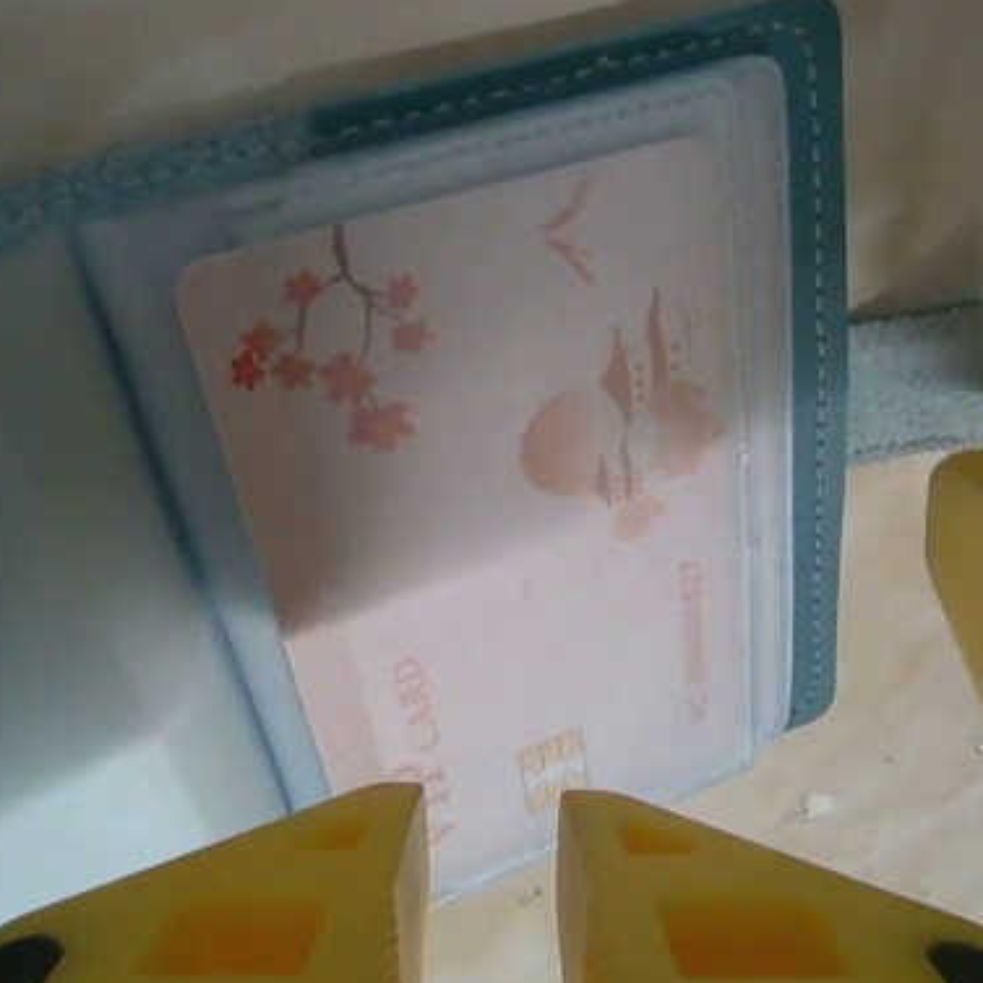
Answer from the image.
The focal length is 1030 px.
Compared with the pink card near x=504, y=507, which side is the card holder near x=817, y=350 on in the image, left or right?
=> right
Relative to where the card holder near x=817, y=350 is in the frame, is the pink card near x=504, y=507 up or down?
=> down
